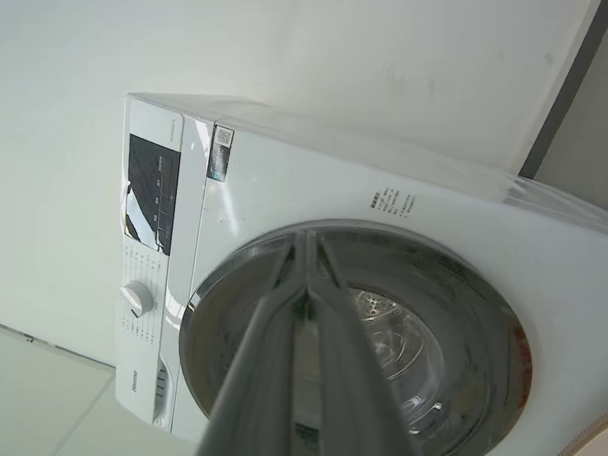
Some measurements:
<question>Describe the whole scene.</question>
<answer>A white front-loading washing machine with a large round door stands against a pale wall, and it appears tilted in the view. Its control panel has a dark display and a round dial. Grey gripper fingers reach up from the bottom of the photo in front of the door.</answer>
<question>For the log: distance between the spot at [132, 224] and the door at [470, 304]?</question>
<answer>About 44.9 cm.</answer>
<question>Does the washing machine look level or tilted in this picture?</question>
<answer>The washing machine looks tilted in the picture.</answer>
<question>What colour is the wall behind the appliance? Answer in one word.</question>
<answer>White</answer>
